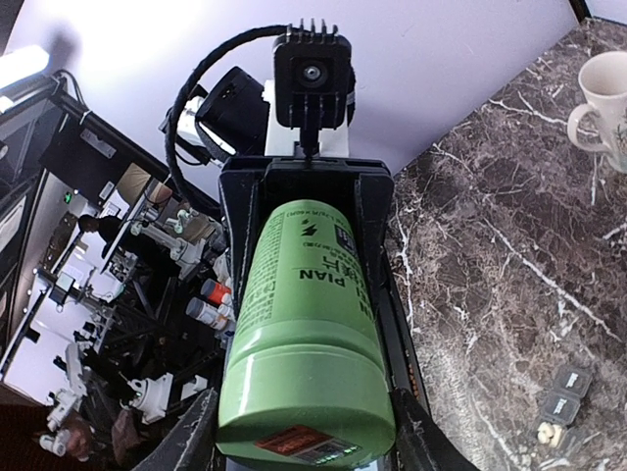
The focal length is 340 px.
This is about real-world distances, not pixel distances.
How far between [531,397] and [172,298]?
400.9cm

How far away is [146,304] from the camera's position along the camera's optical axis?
3.49m

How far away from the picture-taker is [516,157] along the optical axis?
470 mm

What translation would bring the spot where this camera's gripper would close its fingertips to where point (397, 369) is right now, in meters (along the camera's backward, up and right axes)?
(-0.347, -0.137, 0.132)

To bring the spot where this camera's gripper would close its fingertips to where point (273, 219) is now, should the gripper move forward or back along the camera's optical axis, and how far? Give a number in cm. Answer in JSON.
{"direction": "forward", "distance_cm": 5.6}

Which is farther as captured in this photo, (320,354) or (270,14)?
(270,14)

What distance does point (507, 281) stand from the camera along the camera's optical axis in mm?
383

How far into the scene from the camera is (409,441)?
70 millimetres

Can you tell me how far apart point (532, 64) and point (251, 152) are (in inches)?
26.46

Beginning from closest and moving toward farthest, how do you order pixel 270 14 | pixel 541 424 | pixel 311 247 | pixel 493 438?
pixel 311 247
pixel 541 424
pixel 493 438
pixel 270 14

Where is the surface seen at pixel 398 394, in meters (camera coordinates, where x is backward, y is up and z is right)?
(-0.087, -0.046, 0.027)

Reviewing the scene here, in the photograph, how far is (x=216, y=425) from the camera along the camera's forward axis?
8.0cm

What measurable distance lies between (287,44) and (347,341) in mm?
123

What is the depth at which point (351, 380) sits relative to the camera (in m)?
0.07

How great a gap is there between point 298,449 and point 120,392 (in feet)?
3.31

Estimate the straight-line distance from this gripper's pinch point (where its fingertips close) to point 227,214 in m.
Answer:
0.10

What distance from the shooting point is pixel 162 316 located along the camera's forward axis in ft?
11.77

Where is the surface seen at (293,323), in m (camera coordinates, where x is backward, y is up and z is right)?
(-0.087, -0.023, -0.003)

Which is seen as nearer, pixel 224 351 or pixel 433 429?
pixel 433 429

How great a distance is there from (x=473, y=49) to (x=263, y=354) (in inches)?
29.71

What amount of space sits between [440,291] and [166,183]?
2.067 ft

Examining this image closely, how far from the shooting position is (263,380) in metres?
0.07

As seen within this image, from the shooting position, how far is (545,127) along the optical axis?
448mm

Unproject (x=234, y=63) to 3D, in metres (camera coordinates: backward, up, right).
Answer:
(-0.605, 0.346, -0.139)

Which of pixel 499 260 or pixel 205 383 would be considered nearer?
pixel 499 260

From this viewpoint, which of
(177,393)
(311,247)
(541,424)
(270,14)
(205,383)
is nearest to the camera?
(311,247)

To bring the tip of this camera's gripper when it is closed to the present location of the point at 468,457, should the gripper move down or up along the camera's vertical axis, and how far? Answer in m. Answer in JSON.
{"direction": "down", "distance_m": 0.198}
